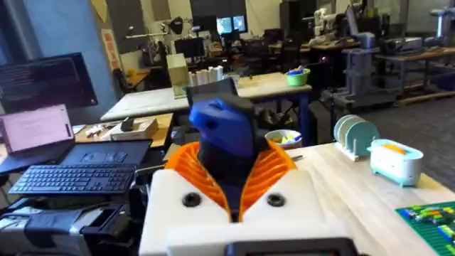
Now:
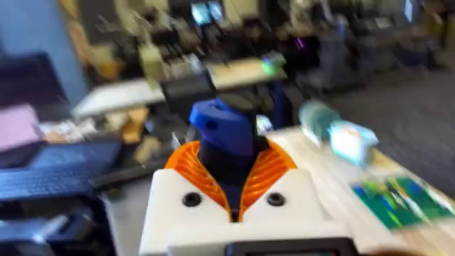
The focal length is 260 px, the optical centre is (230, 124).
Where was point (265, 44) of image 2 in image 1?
[288, 57]
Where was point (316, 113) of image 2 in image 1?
[354, 127]
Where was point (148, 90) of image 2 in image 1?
[173, 97]
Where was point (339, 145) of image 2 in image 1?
[380, 163]
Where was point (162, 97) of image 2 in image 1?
[186, 103]
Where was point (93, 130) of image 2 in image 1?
[120, 132]
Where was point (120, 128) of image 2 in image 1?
[145, 132]
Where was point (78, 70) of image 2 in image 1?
[108, 75]
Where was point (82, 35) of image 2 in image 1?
[111, 41]
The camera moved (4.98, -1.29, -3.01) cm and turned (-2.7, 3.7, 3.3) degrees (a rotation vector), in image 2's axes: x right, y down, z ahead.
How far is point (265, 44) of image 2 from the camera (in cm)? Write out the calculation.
Same point in image 1: (288, 57)
Lens distortion: small
Without the rotation = (288, 57) rotated by (2.7, -3.7, -3.3) degrees = (267, 42)
Shift in x = 267 - 265 = 2 px, too small to triangulate
Depth by eye ≈ 417.3 cm
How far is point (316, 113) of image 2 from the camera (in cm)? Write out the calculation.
Same point in image 1: (354, 127)
Lens distortion: small
Without the rotation = (354, 127) rotated by (2.7, -3.7, -3.3) degrees = (334, 108)
Shift in x = 334 - 316 = 18 px
Pixels from centre = 334 - 230 = 104 px
Depth = (focal length × move right - pixels from centre × move ahead) / shift = (260 × 4.98 - 104 × (-3.01)) / 18 = (1294.8 - (-313.04)) / 18 = 1607.84 / 18 = 89.3 cm
